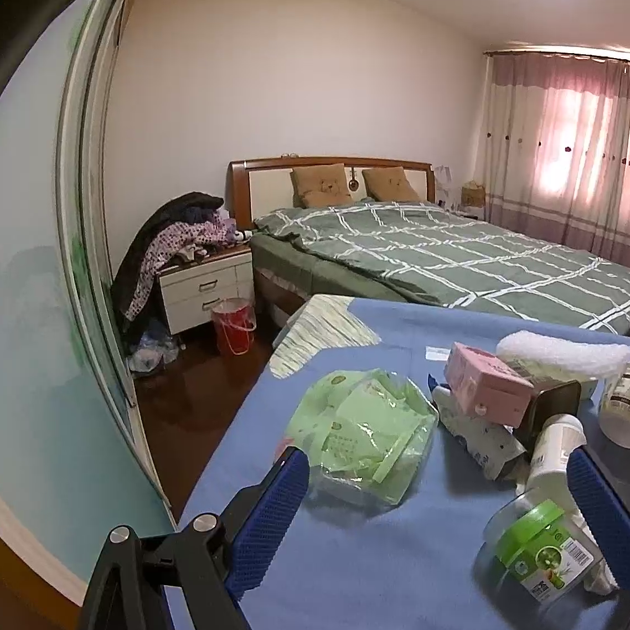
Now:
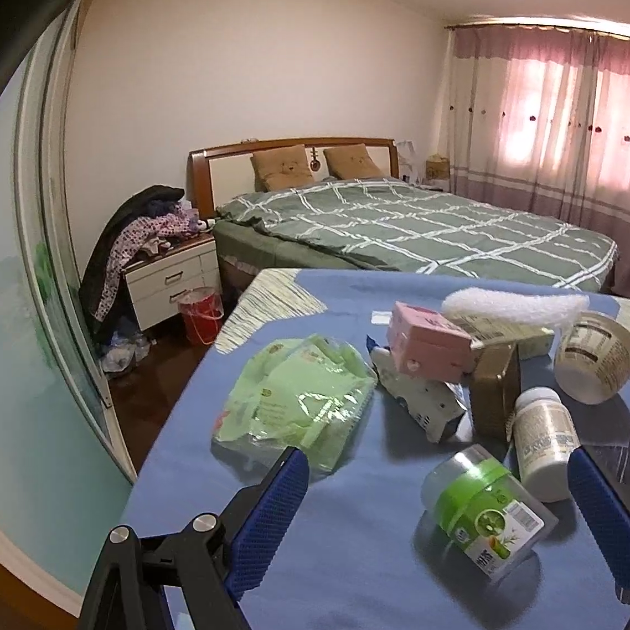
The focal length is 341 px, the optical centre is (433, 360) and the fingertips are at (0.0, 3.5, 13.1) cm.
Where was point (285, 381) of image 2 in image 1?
[351, 414]
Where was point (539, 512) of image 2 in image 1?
[589, 548]
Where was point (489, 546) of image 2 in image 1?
[546, 577]
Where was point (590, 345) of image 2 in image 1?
out of view
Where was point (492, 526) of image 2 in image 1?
[550, 561]
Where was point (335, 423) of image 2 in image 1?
[404, 459]
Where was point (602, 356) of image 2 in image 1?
out of view
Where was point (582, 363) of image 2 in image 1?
[625, 411]
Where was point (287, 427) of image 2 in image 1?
[358, 461]
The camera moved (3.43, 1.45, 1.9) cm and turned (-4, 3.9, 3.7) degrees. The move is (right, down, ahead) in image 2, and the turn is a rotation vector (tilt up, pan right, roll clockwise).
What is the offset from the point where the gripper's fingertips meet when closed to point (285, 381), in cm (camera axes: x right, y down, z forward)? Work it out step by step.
Match in image 1: (351, 414)
Lens distortion: too large to triangulate
Estimated depth ≈ 24.7 cm
Right of the camera ≈ -11.4 cm
Down from the camera ≈ 1.6 cm
From the fingertips = (right, down, depth) − fingertips = (-11.4, 1.6, 24.7) − (0.0, 3.5, 13.1) = (-11.4, -1.9, 11.6) cm
If I closed now, would that point be between the fingertips? no
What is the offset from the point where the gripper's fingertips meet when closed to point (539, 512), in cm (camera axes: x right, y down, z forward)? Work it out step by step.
Match in image 1: (589, 548)
Lens distortion: too large to triangulate
Estimated depth ≈ 16.7 cm
Right of the camera ≈ 5.8 cm
Down from the camera ≈ 8.3 cm
From the fingertips = (right, down, depth) − fingertips = (5.8, 8.3, 16.7) − (0.0, 3.5, 13.1) = (5.8, 4.8, 3.6) cm
If I closed now, would that point be between the fingertips? no
